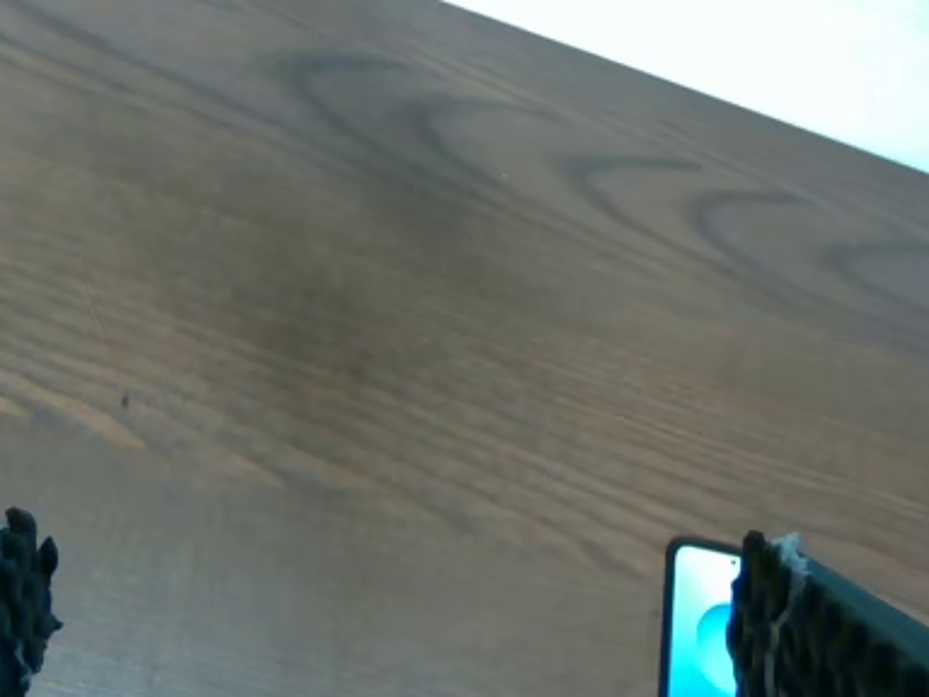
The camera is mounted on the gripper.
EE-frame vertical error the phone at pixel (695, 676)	287 millimeters down
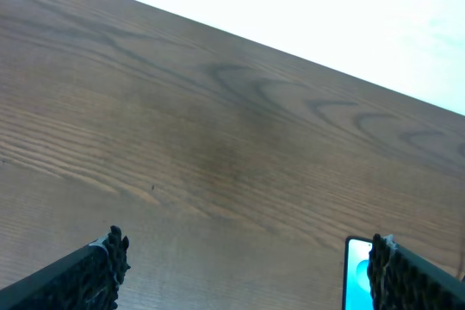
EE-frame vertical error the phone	262 millimeters down
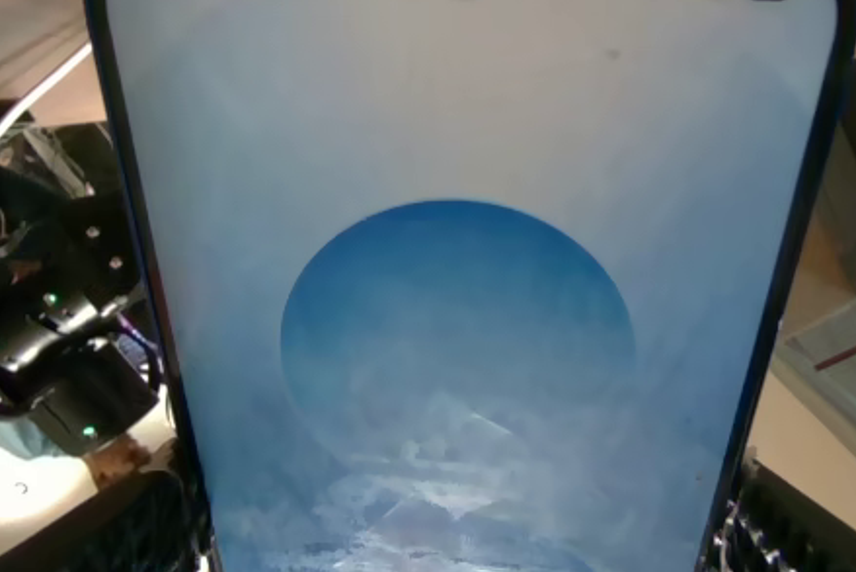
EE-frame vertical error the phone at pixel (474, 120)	56 millimeters up
